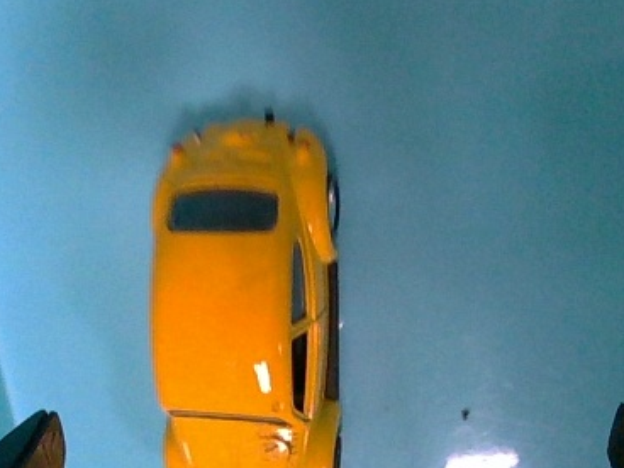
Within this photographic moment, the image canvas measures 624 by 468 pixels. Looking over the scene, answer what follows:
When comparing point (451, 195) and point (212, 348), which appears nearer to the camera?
point (212, 348)

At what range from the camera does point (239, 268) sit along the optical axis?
14.6 centimetres

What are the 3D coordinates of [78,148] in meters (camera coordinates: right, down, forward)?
(-0.069, -0.025, 0.199)

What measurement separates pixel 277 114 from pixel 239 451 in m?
0.089

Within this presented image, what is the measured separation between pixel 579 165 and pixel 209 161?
0.092 m

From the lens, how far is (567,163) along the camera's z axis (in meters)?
0.175

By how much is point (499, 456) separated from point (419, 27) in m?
0.118

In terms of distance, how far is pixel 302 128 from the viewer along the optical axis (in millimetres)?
168

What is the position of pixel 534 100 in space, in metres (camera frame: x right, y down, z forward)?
(0.055, -0.033, 0.175)

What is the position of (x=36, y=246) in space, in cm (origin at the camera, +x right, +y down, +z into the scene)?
(-8.6, 0.4, 20.7)

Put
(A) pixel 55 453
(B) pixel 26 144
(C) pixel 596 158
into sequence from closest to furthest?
(A) pixel 55 453
(C) pixel 596 158
(B) pixel 26 144

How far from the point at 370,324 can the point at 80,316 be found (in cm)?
9.0

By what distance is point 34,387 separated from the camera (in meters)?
0.213

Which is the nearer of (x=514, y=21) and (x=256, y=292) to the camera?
(x=256, y=292)

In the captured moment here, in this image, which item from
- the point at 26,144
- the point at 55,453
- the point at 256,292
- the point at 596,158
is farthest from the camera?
the point at 26,144

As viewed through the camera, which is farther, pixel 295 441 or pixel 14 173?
pixel 14 173

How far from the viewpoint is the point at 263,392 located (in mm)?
147

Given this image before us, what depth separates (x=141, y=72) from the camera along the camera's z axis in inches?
7.54

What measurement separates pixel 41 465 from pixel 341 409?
11.8 centimetres

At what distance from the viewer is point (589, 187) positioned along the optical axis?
0.574 ft

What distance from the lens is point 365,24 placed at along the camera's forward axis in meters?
0.180

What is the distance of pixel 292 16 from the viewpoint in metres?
0.183

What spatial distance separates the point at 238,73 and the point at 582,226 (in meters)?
0.099
